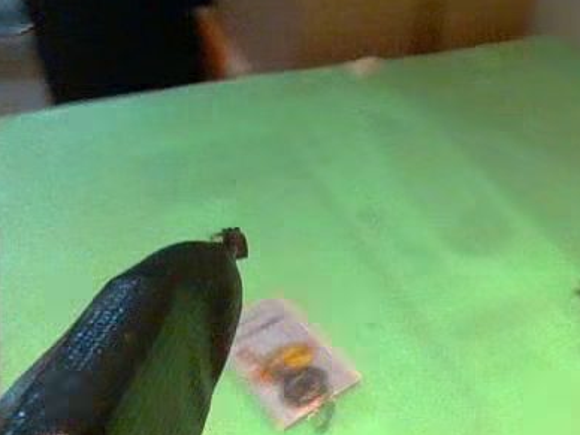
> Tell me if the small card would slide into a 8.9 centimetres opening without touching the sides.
yes
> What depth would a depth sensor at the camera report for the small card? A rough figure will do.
Its depth is about 33 centimetres.
